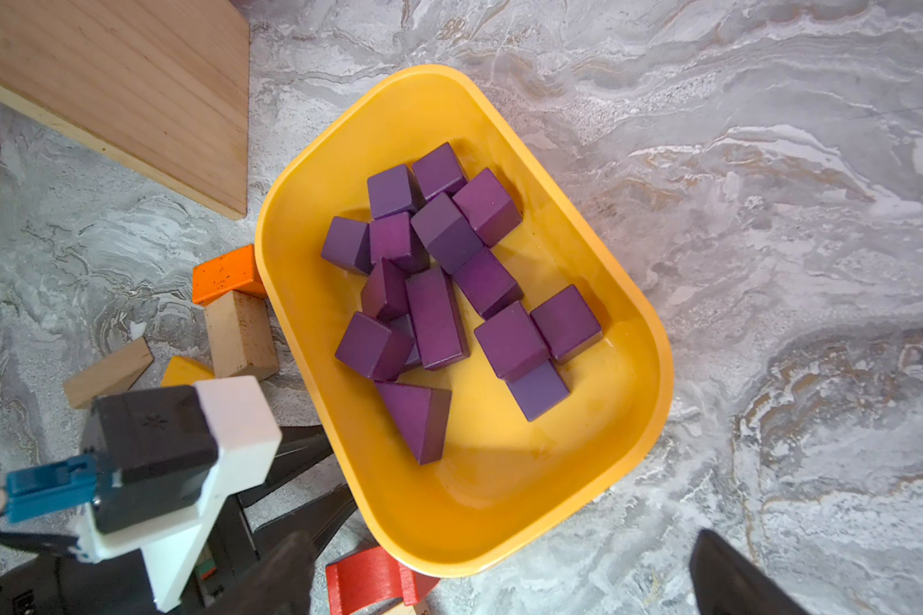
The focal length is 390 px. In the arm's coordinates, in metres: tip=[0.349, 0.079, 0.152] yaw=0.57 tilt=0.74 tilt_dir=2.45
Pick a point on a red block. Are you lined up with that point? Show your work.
Red block: pixel (368, 578)
Spot straight below the gripper: (546, 501)
Error right in the picture ≈ -0.115 m
Error up in the picture ≈ -0.052 m
Picture right, in the arm's axes = (cos(yaw), sin(yaw)) = (cos(0.57), sin(0.57)) = (0.842, 0.540)
Picture up, in the arm's axes = (-sin(yaw), cos(yaw)) = (-0.540, 0.842)
Move = error right × picture right + error up × picture up = -0.115 × (0.842, 0.540) + (-0.052) × (-0.540, 0.842) = (-0.069, -0.106) m
Goal = tip + move = (0.349, 0.079) + (-0.069, -0.106) = (0.280, -0.027) m
Length of the move = √((-0.069)² + (-0.106)²) = 0.126 m
Lined up (within 0.02 m)? 0.126 ≥ 0.02, so no
